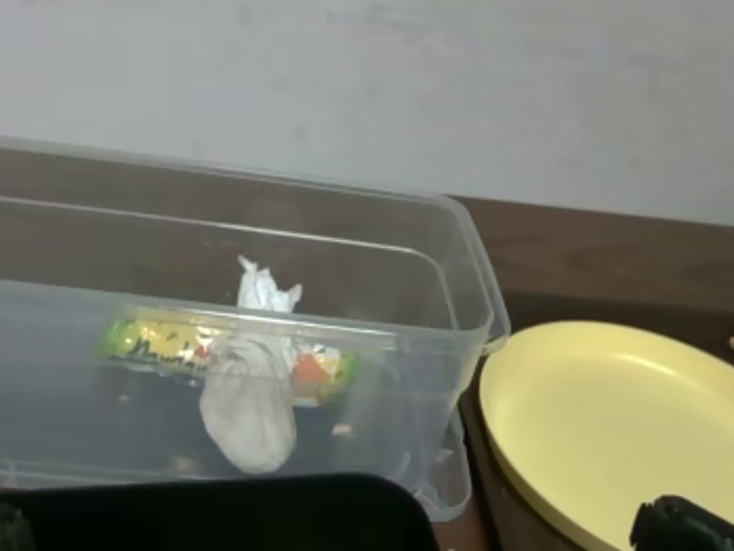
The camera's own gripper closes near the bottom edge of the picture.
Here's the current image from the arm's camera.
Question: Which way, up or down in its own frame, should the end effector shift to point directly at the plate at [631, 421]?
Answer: down

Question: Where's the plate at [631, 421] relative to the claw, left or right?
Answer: right

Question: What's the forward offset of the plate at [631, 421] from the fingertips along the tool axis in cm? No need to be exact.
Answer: 24 centimeters

